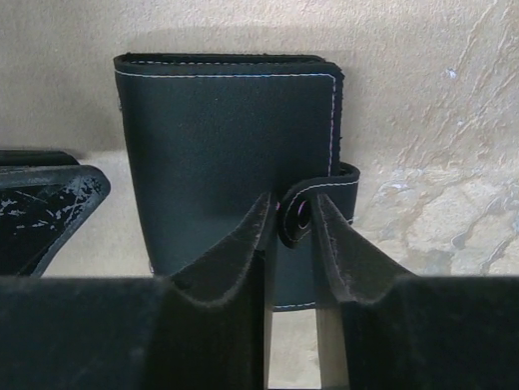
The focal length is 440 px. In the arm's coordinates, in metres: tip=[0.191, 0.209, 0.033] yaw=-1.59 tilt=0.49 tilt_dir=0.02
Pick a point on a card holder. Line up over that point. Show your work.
Card holder: pixel (227, 150)
Going straight down, the gripper lands at: (294, 195)
Error right in the picture ≈ -0.023 m
Error up in the picture ≈ 0.016 m
Picture right, in the arm's axes = (cos(yaw), sin(yaw)) = (cos(-1.59), sin(-1.59)) = (-0.019, -1.000)
Picture up, in the arm's axes = (-sin(yaw), cos(yaw)) = (1.000, -0.019)
Move = error right · picture right + error up · picture up = -0.023 · (-0.019, -1.000) + 0.016 · (1.000, -0.019) = (0.016, 0.023) m
New position = tip + move = (0.191, 0.209) + (0.016, 0.023) = (0.207, 0.232) m
Distance to move = √(0.016² + 0.023²) = 0.028 m
Lined up already (within 0.02 m)? 0.028 ≥ 0.02, so no
